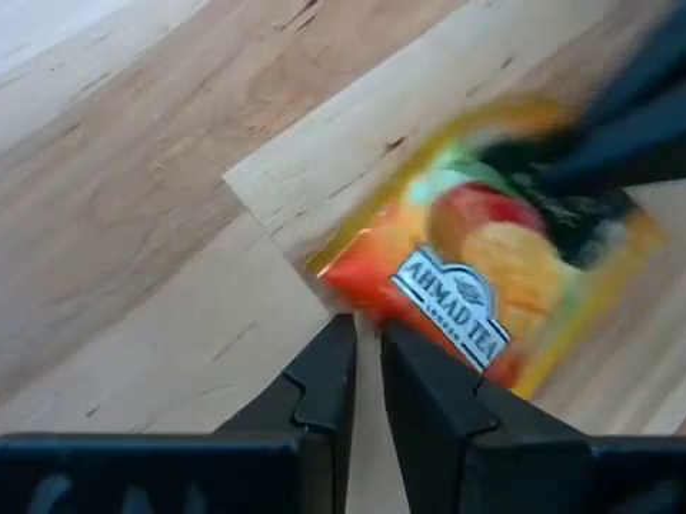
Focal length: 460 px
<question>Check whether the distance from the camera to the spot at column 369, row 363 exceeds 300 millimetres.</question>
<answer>no</answer>
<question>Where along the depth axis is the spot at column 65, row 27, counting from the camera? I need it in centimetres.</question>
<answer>It's roughly 10 centimetres from the lens.</answer>
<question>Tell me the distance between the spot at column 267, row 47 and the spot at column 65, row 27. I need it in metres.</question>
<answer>Roughly 0.04 metres.</answer>
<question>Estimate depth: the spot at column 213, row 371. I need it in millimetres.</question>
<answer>Looks like 98 millimetres.</answer>
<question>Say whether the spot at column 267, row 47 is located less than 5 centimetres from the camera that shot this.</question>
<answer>no</answer>
